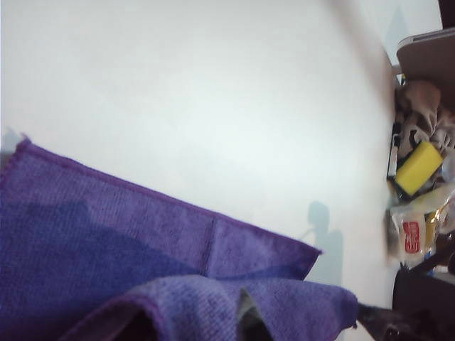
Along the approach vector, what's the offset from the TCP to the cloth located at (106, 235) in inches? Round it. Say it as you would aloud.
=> three inches
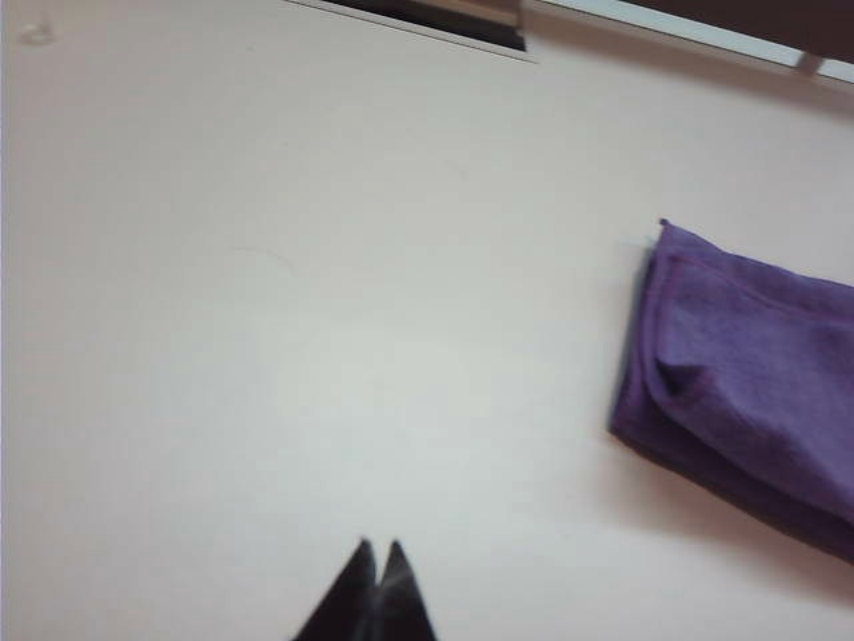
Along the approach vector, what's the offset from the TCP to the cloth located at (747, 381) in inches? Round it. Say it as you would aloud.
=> six inches
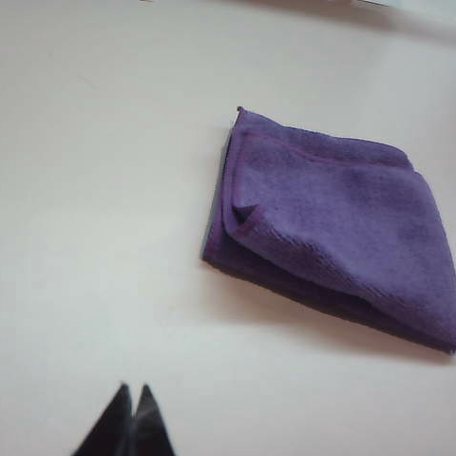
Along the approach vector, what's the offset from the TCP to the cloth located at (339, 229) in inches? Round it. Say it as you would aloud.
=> seven inches
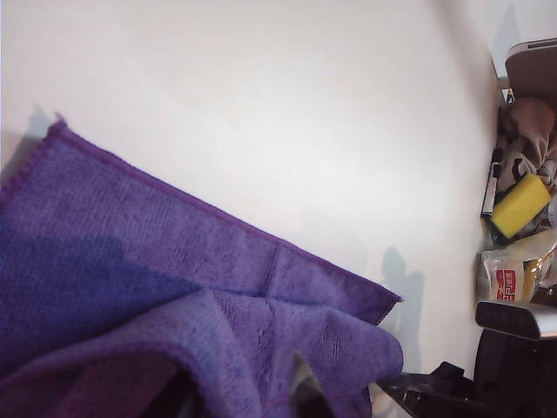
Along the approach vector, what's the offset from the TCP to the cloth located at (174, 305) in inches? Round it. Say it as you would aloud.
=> two inches
